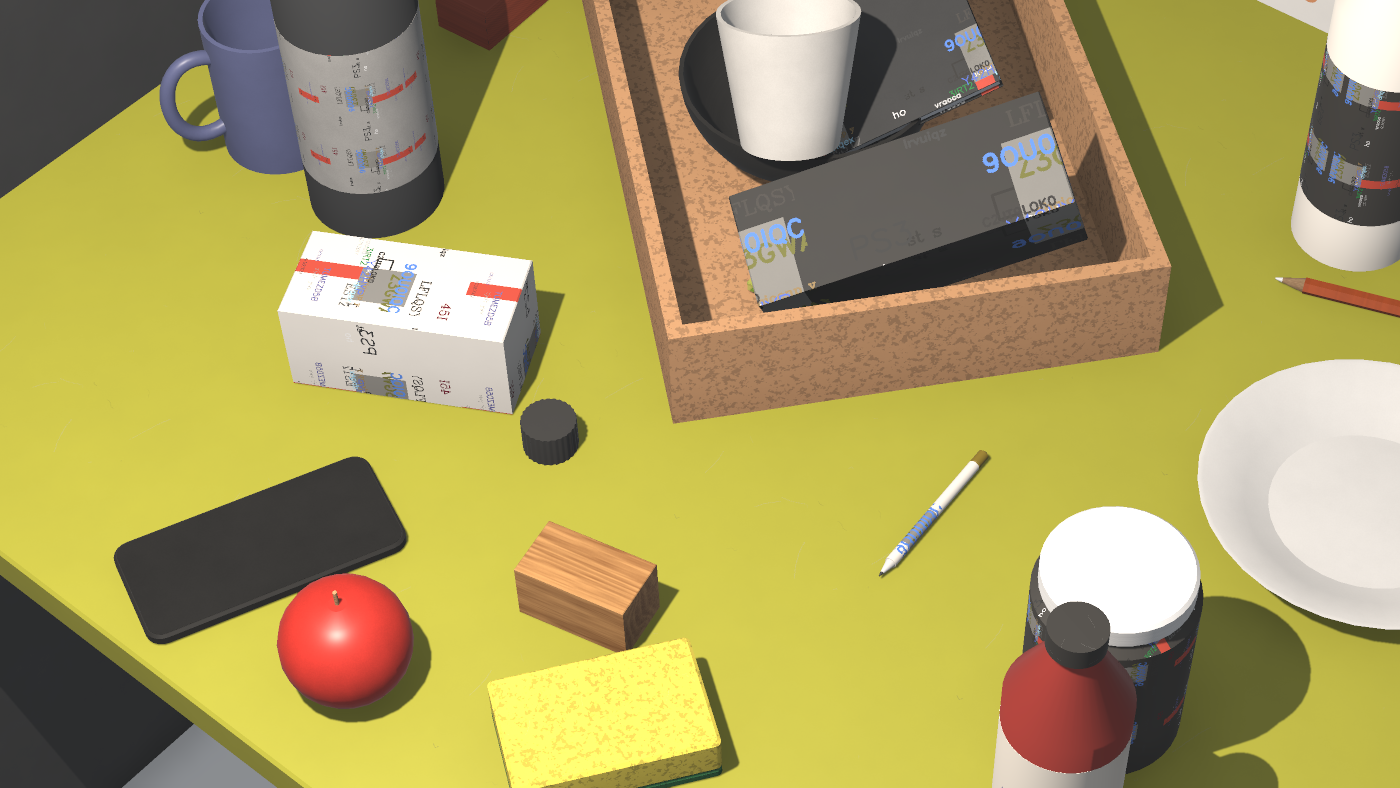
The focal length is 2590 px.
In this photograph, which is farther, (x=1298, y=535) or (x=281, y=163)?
(x=281, y=163)

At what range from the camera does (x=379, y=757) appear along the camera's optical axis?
1401mm

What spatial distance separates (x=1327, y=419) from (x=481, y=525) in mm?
502

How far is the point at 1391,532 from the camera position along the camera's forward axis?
147.7 centimetres

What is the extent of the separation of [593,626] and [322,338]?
0.842 ft

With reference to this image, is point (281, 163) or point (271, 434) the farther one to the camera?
point (281, 163)

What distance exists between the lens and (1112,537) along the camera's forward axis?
131.9 centimetres

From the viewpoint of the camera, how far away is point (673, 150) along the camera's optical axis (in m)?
1.704

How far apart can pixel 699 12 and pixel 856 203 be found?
1.050 ft

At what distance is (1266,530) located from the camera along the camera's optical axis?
1477mm

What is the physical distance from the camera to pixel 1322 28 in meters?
1.814

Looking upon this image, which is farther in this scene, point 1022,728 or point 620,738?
point 620,738

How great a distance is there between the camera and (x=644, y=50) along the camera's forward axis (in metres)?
1.770

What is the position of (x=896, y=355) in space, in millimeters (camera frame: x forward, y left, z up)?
(1540, -117, 23)

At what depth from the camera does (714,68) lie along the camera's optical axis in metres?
1.708

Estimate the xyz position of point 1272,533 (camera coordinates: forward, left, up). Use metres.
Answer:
(1.477, -0.327, -0.080)

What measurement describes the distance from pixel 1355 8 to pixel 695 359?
430 mm
